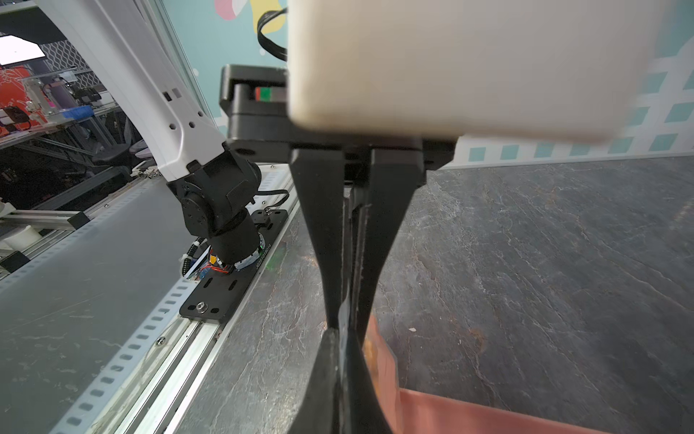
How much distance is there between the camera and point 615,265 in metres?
0.254

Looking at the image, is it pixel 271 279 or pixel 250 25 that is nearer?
pixel 271 279

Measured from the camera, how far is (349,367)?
0.242 feet

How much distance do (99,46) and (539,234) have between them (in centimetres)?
49.2

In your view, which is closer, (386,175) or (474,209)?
(386,175)

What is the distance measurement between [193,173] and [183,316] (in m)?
0.171

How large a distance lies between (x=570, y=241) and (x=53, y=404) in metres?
0.586

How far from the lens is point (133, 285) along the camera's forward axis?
36.4 centimetres

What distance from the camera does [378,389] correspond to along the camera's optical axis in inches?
7.48

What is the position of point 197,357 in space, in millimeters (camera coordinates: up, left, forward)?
(-148, 155, 263)

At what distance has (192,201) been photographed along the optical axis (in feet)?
0.857

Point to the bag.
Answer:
[378, 361]

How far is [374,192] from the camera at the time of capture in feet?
0.304

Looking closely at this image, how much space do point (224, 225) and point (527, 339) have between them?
1.121 ft

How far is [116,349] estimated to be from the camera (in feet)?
0.932

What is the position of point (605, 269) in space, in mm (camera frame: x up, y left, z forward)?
(-58, -276, 253)

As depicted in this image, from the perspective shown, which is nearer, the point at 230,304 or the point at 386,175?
the point at 386,175

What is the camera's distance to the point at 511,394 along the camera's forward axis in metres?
0.190
